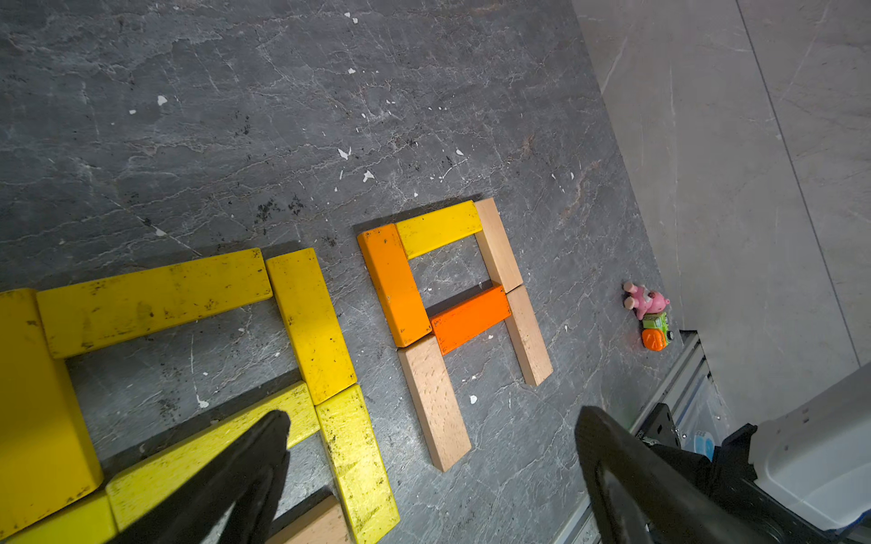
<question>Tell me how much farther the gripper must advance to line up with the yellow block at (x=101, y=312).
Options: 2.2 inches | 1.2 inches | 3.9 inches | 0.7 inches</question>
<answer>2.2 inches</answer>
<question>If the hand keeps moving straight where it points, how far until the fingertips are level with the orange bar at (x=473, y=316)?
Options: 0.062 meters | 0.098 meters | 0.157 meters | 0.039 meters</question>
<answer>0.157 meters</answer>
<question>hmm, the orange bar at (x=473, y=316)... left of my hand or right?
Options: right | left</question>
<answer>right</answer>
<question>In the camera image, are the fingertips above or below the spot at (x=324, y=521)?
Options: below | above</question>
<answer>above</answer>
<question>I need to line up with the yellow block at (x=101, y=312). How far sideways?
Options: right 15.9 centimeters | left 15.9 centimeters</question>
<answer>left 15.9 centimeters</answer>
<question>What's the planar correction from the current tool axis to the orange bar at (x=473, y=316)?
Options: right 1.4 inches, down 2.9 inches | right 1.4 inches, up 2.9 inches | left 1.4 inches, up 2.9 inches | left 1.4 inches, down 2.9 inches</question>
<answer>right 1.4 inches, down 2.9 inches</answer>
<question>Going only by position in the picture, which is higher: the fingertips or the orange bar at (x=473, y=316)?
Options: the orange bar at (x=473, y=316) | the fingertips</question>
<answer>the orange bar at (x=473, y=316)</answer>
